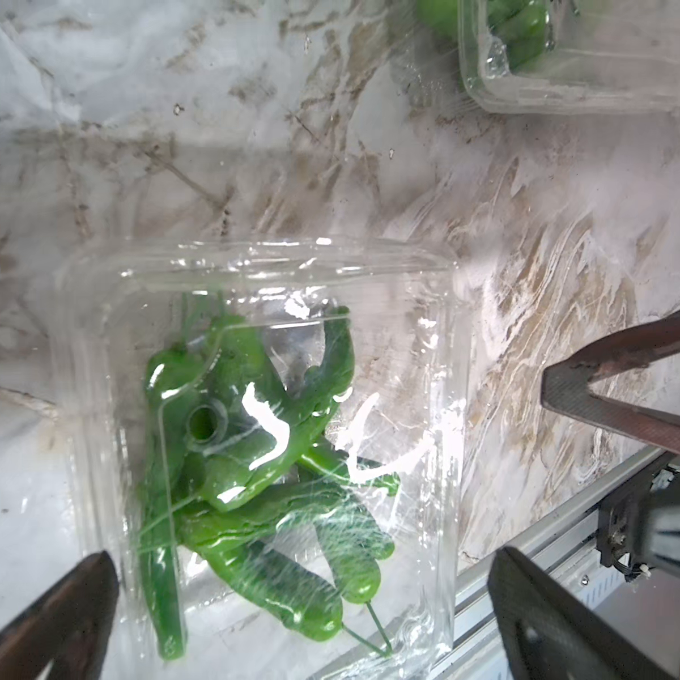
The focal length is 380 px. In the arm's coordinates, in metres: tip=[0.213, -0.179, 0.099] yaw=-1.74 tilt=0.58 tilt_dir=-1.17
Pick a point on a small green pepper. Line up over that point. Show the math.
Small green pepper: pixel (268, 579)
Spot straight below the gripper: (248, 490)
Error right in the image ~ 0.007 m
Error up in the image ~ -0.037 m
Image right, in the arm's axes = (cos(yaw), sin(yaw)) = (cos(-1.74), sin(-1.74)) = (-0.168, -0.986)
Image up, in the arm's axes = (-sin(yaw), cos(yaw)) = (0.986, -0.168)
Move = error right * image right + error up * image up = 0.007 * (-0.168, -0.986) + (-0.037) * (0.986, -0.168) = (-0.038, -0.001) m
Goal = tip + move = (0.213, -0.179) + (-0.038, -0.001) = (0.175, -0.180) m
Length of the move = sqrt((-0.038)**2 + (-0.001)**2) = 0.038 m
Lined up before the move (within 0.02 m)? 0.038 >= 0.02, so no
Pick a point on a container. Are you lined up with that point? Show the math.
Container: pixel (536, 38)
Spot straight below the gripper: (248, 490)
Error right in the image ~ 0.132 m
Error up in the image ~ 0.160 m
Image right, in the arm's axes = (cos(yaw), sin(yaw)) = (cos(-1.74), sin(-1.74)) = (-0.168, -0.986)
Image up, in the arm's axes = (-sin(yaw), cos(yaw)) = (0.986, -0.168)
Move = error right * image right + error up * image up = 0.132 * (-0.168, -0.986) + 0.160 * (0.986, -0.168) = (0.136, -0.157) m
Goal = tip + move = (0.213, -0.179) + (0.136, -0.157) = (0.349, -0.336) m
Length of the move = sqrt(0.136**2 + (-0.157)**2) = 0.208 m
Lined up (within 0.02 m)? 0.208 >= 0.02, so no
